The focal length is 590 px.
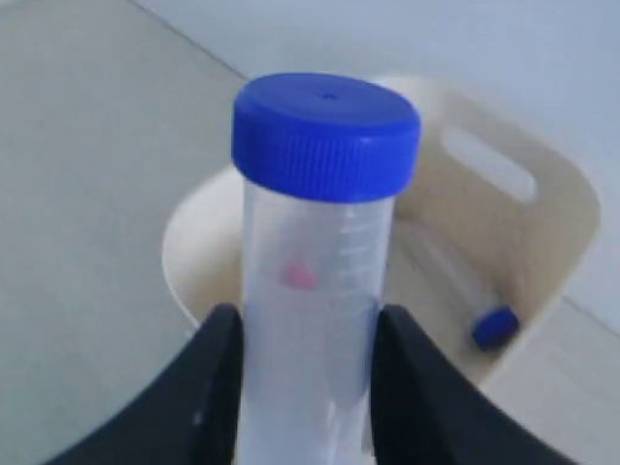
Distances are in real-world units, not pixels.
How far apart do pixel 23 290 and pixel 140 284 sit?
8.6cm

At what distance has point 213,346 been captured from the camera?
0.322 feet

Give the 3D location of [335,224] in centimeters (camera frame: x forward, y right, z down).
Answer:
(9.4, 0.4, -0.1)

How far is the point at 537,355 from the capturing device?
0.443 meters

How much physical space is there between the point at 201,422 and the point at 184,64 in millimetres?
612

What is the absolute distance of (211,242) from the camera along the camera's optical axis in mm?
374

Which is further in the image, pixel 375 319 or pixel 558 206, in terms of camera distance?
pixel 558 206

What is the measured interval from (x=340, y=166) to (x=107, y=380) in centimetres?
37.7

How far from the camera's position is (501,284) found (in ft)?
1.506

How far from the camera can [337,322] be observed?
10.3 centimetres

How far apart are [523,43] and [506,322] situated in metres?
0.193

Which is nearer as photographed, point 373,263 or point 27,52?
point 373,263

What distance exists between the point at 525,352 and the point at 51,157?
0.439m

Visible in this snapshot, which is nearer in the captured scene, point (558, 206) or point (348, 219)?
point (348, 219)

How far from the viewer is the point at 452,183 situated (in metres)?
0.449

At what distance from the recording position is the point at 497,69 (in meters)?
0.404

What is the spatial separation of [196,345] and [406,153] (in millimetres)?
46

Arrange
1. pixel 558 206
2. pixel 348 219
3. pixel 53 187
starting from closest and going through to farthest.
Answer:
pixel 348 219 → pixel 558 206 → pixel 53 187

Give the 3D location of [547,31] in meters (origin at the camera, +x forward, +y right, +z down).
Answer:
(0.365, 0.148, -0.125)

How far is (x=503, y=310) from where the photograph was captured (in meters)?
0.439

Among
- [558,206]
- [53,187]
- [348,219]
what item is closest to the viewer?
[348,219]

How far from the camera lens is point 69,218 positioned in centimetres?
50.4

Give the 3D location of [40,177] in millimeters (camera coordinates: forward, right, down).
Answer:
(532, -241, -49)
